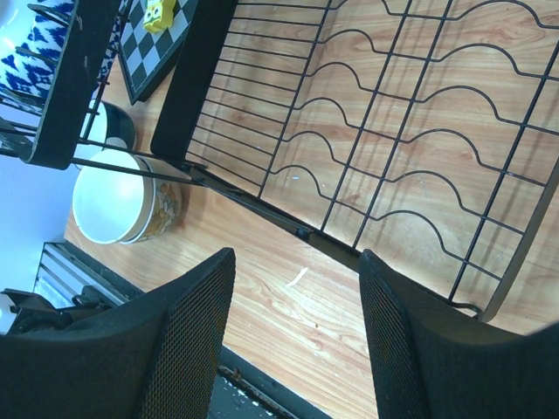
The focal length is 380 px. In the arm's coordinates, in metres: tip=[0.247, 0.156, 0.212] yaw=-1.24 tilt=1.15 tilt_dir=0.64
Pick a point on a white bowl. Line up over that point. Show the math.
White bowl: at (112, 194)
Where the gripper would land: (440, 269)
Offset right in the picture ≈ -0.408 m
Offset up in the picture ≈ 0.101 m
Picture right, in the arm's axes = (cos(yaw), sin(yaw)) = (cos(-1.24), sin(-1.24)) = (0.325, -0.946)
Picture up, in the arm's axes = (-sin(yaw), cos(yaw)) = (0.946, 0.325)
Move = offset right × picture right + offset up × picture up = -0.408 × (0.325, -0.946) + 0.101 × (0.946, 0.325) = (-0.037, 0.419) m
Goal = tip + move = (0.247, 0.156) + (-0.037, 0.419) = (0.210, 0.575) m
Distance to move = √((-0.037)² + 0.419²) = 0.421 m
Already lined up (within 0.02 m)? 0.421 ≥ 0.02, so no
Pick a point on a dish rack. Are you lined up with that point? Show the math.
Dish rack: at (261, 48)
Where the gripper would land: (440, 269)
Offset right in the picture ≈ -0.198 m
Offset up in the picture ≈ 0.270 m
Picture right, in the arm's axes = (cos(yaw), sin(yaw)) = (cos(-1.24), sin(-1.24)) = (0.325, -0.946)
Picture up, in the arm's axes = (-sin(yaw), cos(yaw)) = (0.946, 0.325)
Move = offset right × picture right + offset up × picture up = -0.198 × (0.325, -0.946) + 0.270 × (0.946, 0.325) = (0.191, 0.275) m
Goal = tip + move = (0.247, 0.156) + (0.191, 0.275) = (0.438, 0.431) m
Distance to move = √(0.191² + 0.275²) = 0.335 m
Lined up (within 0.02 m)? 0.335 ≥ 0.02, so no
